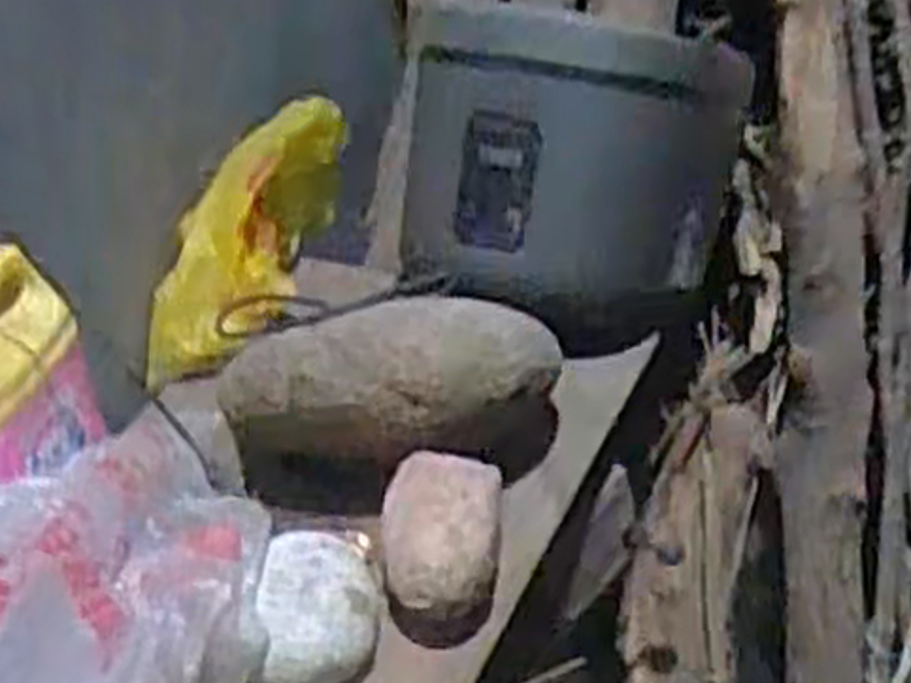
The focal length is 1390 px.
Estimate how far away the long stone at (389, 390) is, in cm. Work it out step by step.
Opposite edges: (217, 404), (563, 357)
Real span ~ 25.3 cm
Span in the image = sqrt((563 - 217)**2 + (404 - 357)**2) = 349 px
Distance from the camera = focal length * real span / span in the image = 1390 * 25.3 / 349 = 100.8 cm
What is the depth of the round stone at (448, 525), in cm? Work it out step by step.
Opposite edges: (441, 453), (441, 619)
Real span ~ 11.4 cm
Span in the image = 619 - 453 = 166 px
Distance from the camera = focal length * real span / span in the image = 1390 * 11.4 / 166 = 95.5 cm
